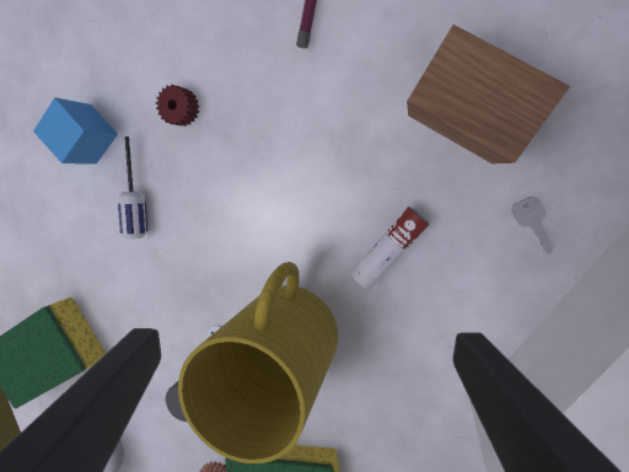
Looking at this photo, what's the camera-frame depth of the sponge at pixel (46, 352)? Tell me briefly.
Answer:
Approximately 0.379 m.
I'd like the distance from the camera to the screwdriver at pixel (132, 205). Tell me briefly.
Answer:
About 0.340 m.
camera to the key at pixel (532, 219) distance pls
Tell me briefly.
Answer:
Close to 0.275 m.
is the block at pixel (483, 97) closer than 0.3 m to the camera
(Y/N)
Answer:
Y
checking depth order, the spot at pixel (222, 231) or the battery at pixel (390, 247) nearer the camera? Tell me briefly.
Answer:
Closer: the battery at pixel (390, 247)
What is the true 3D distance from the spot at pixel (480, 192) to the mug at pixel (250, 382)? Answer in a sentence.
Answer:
I get 0.242 m.
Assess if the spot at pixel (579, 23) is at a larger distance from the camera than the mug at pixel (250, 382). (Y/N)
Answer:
N
